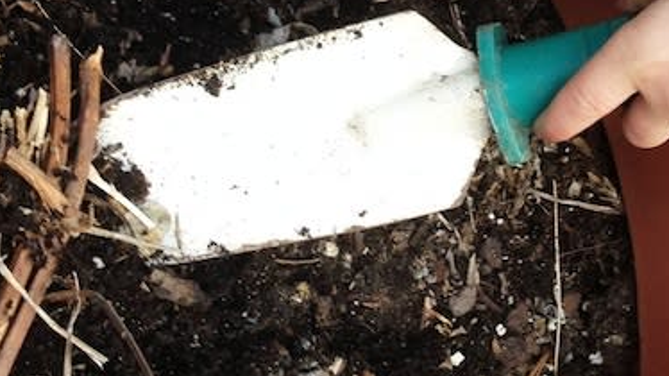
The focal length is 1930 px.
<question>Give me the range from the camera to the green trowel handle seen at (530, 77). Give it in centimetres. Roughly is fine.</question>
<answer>In camera coordinates, the green trowel handle seen at (530, 77) has a depth of 70 centimeters.</answer>
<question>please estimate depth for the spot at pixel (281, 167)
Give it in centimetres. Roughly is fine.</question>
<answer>The depth of the spot at pixel (281, 167) is 71 centimeters.</answer>
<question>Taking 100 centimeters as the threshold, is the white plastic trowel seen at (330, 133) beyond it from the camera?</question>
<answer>nope</answer>
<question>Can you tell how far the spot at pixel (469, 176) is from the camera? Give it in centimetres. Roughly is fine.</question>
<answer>The z-distance from the camera to the spot at pixel (469, 176) is 73 centimeters.</answer>
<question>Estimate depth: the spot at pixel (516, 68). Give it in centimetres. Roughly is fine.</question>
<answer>The spot at pixel (516, 68) is at a depth of 70 centimeters.</answer>
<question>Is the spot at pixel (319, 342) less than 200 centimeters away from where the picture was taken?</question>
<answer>yep</answer>
